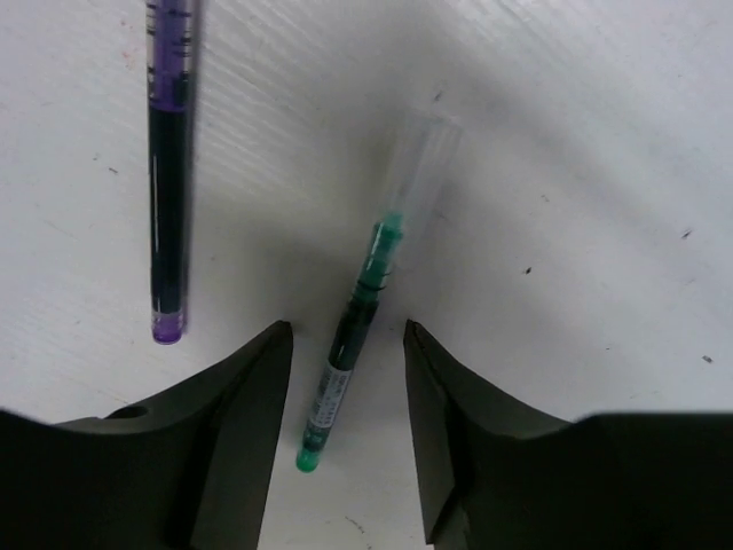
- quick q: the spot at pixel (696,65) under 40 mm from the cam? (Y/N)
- N
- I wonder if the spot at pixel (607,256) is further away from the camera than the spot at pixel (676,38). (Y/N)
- Y
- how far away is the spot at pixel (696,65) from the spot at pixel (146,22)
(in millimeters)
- about 129 mm
